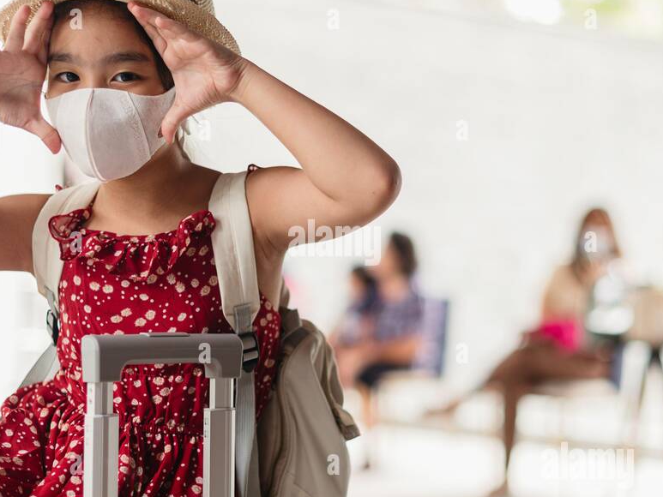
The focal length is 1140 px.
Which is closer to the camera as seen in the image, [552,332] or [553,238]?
[552,332]

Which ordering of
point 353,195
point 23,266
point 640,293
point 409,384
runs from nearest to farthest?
1. point 353,195
2. point 23,266
3. point 640,293
4. point 409,384

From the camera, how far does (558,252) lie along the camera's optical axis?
23.6 ft

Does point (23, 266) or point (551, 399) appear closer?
point (23, 266)

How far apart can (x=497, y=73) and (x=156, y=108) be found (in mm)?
5628

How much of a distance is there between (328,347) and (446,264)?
5.27 metres

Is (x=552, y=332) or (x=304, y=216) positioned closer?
(x=304, y=216)

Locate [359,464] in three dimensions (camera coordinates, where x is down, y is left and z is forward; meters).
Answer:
(1.11, -0.14, 5.81)

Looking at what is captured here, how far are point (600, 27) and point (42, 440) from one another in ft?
21.2

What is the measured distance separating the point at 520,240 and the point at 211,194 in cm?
558

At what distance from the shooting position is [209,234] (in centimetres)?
167

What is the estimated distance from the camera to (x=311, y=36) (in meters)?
6.66

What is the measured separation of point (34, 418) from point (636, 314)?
401 centimetres

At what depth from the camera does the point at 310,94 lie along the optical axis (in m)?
6.60

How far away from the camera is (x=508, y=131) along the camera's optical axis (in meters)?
7.10

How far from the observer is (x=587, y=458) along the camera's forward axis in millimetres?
5904

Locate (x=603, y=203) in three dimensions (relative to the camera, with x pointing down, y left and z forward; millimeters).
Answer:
(-288, -1745, 7340)

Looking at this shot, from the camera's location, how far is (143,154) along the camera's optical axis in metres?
1.65

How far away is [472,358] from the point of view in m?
7.20

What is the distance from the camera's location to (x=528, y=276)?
283 inches

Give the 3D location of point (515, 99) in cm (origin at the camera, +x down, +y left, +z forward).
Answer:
(-92, -114, 709)

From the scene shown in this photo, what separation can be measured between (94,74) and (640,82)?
6130 millimetres

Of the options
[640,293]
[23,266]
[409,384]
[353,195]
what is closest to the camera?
[353,195]
